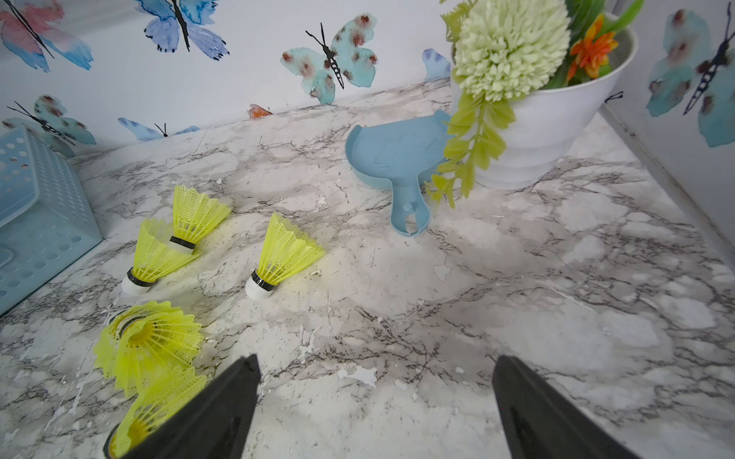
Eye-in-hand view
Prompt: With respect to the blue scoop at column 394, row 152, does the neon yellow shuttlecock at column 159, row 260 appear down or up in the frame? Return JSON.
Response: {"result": "down"}

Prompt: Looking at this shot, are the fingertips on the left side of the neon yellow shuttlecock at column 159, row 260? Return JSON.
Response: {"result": false}

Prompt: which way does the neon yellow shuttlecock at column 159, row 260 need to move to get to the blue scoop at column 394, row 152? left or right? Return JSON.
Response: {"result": "right"}

